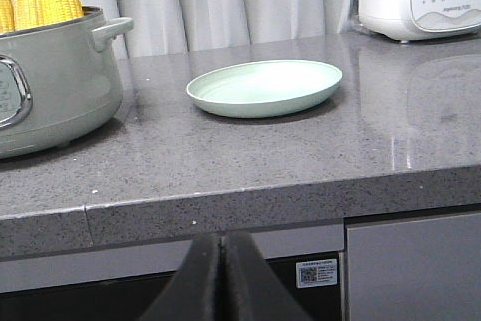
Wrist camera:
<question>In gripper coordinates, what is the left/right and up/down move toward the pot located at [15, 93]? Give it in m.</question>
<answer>0.199 m left, 0.057 m down.</answer>
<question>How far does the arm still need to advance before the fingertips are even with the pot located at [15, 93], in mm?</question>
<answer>380 mm.</answer>
